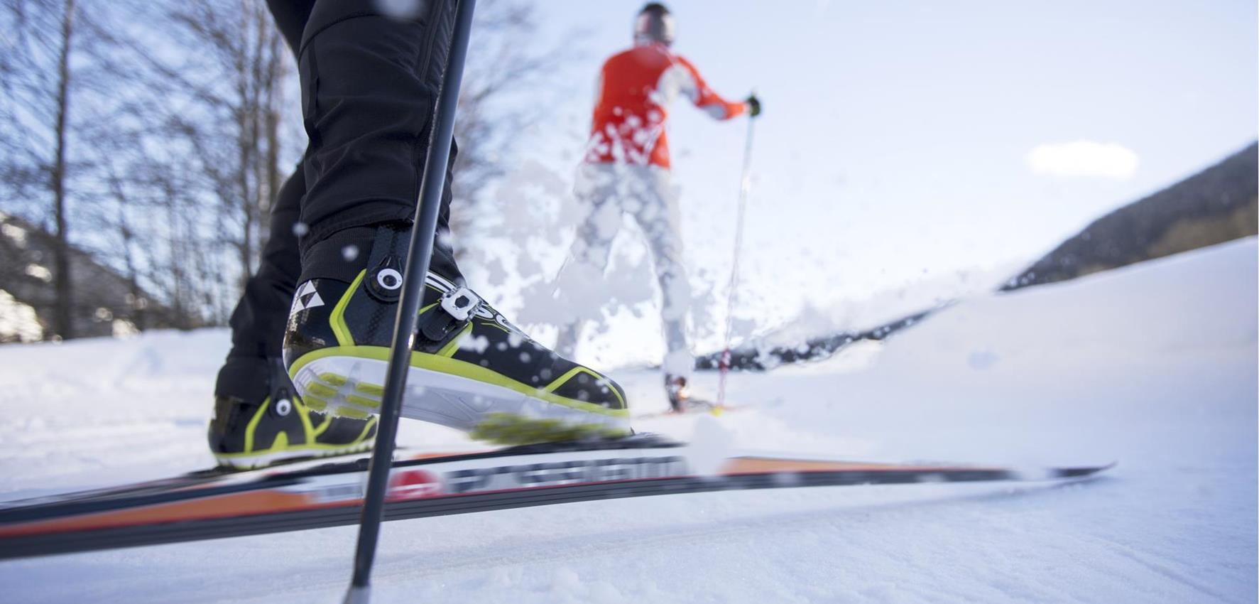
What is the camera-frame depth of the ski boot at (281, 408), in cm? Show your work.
Edges: (208, 444), (377, 419)
True span across the line of sight ≈ 29.1 cm
Apparent span = √((377 - 208)² + (444 - 419)²) = 171 px
Focal length ≈ 610 px
Depth = focal length × true span / apparent span = 610 × 29.1 / 171 = 103.8 cm
